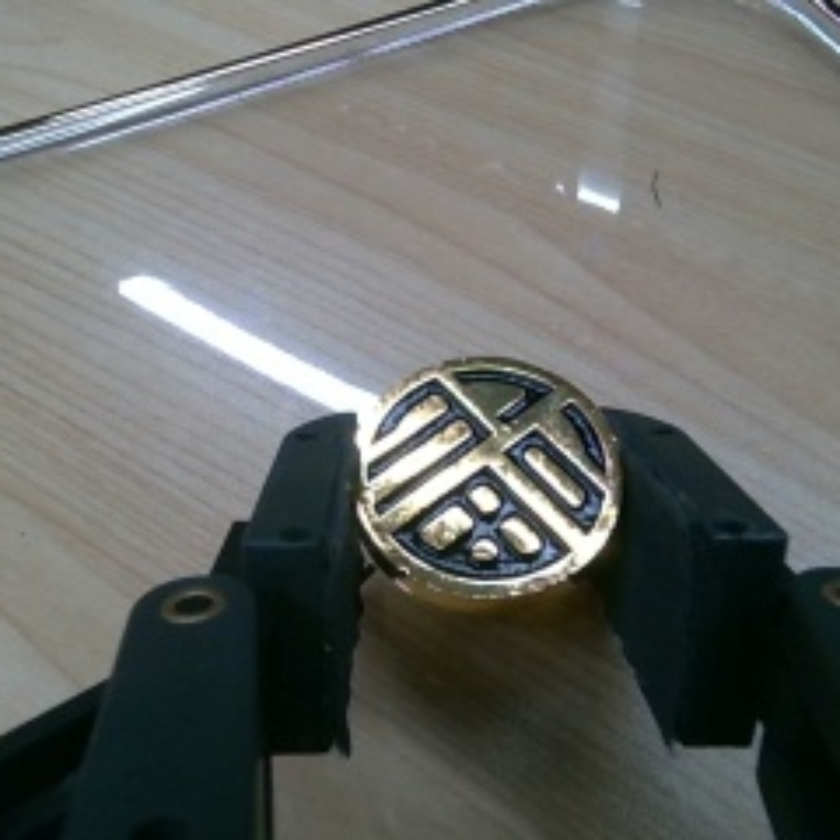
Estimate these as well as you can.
1. Tell me the width of the round gold knob @ (488, 460) in the real world. I need it in millimetres.
29 millimeters
2. Check which of the round gold knob @ (488, 460) and the lid @ (106, 264) is farther from the camera.
the lid
